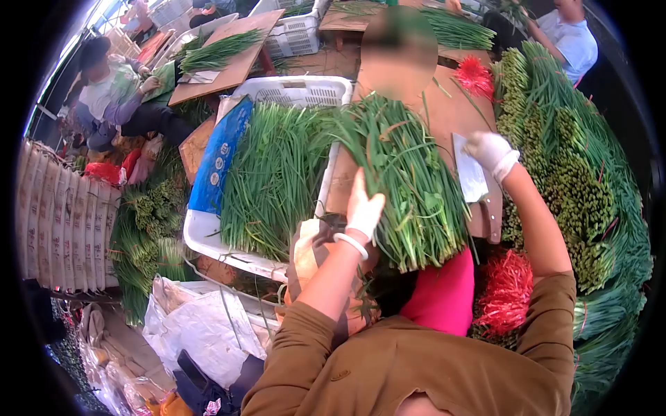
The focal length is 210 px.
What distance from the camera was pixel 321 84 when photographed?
2.194ft

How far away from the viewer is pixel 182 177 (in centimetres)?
103.1

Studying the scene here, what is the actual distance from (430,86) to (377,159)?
348 mm

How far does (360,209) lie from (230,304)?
1.574 feet

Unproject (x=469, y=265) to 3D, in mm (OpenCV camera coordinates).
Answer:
(307, 137, 430)

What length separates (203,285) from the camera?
2.300ft

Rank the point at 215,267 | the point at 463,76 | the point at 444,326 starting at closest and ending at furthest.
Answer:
1. the point at 444,326
2. the point at 463,76
3. the point at 215,267

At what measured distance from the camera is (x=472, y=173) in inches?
18.71

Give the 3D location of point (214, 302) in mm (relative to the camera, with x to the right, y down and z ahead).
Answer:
(-381, 283, 518)

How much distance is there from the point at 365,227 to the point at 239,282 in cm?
73.9

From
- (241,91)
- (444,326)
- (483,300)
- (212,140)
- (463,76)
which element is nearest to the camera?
(444,326)

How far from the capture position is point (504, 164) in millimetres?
273

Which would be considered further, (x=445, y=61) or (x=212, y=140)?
(x=445, y=61)

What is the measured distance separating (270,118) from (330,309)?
71.6cm

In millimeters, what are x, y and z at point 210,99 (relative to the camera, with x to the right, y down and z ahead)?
(-715, -603, 900)

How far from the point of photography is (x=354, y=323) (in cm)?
41.1

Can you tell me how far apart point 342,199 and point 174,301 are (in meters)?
0.678

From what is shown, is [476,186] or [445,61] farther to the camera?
[445,61]

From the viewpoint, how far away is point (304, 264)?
1.325ft

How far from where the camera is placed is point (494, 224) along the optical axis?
43.1cm

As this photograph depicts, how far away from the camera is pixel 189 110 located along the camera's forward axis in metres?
0.881

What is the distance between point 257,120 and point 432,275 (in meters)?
0.794

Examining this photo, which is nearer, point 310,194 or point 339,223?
point 339,223
